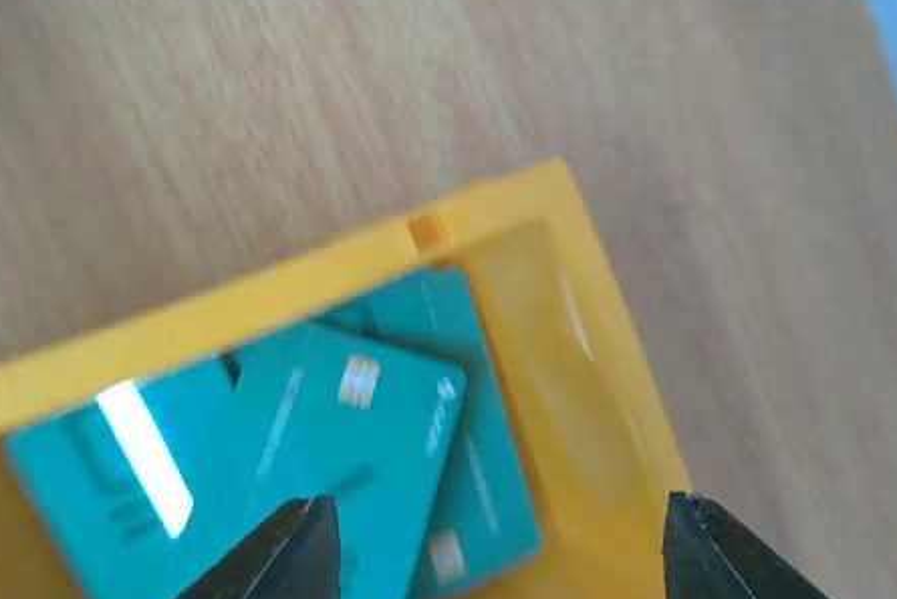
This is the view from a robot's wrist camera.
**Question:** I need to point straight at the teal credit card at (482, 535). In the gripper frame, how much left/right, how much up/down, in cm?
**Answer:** Left: 0.5 cm, then down: 9.4 cm.

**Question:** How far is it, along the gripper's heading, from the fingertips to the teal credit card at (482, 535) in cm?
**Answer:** 9.5 cm.

